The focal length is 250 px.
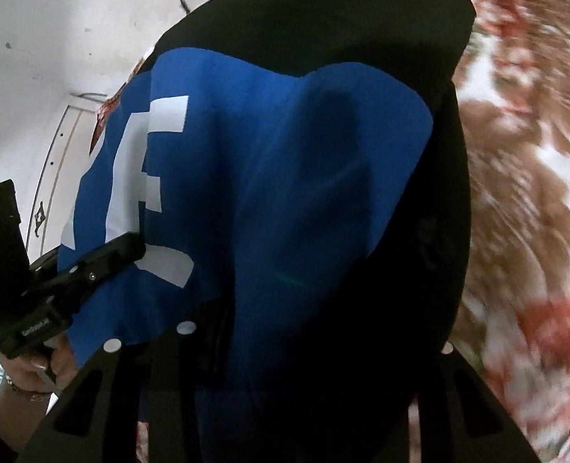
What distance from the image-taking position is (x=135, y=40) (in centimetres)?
55.2

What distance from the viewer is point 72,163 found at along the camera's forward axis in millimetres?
769

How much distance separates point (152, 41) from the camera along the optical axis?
573 mm

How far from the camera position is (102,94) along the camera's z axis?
792 millimetres

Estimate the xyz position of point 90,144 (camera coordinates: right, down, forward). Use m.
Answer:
(-0.857, -0.377, 0.825)

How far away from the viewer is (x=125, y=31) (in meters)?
0.501

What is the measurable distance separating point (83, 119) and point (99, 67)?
281 millimetres

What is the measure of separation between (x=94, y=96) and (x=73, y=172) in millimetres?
370

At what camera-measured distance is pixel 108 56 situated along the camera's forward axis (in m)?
0.587

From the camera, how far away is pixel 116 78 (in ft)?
2.353

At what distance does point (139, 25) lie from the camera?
0.491 m

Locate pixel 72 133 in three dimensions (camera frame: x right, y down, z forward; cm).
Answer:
(-93.8, -42.5, 75.9)
